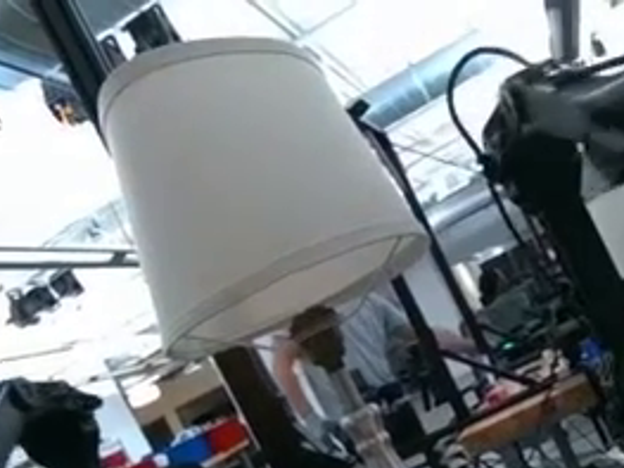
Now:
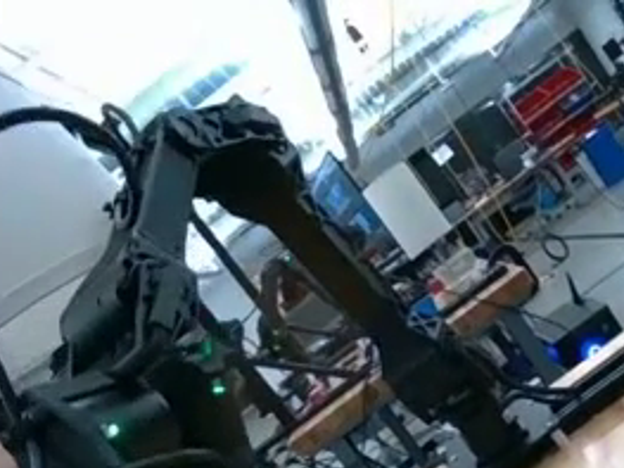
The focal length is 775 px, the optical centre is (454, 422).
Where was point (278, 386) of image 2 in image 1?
[459, 379]
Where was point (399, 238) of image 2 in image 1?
[614, 257]
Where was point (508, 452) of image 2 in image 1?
out of view
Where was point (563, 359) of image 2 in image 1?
out of view
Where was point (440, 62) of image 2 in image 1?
out of view
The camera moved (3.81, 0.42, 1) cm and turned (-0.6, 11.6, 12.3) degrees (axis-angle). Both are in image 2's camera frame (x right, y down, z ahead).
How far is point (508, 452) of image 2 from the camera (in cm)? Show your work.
Same point in image 1: out of view, so can't triangulate
Estimated depth ≈ 76.1 cm
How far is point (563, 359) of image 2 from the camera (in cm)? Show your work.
Same point in image 1: out of view, so can't triangulate
Estimated depth ≈ 257.5 cm
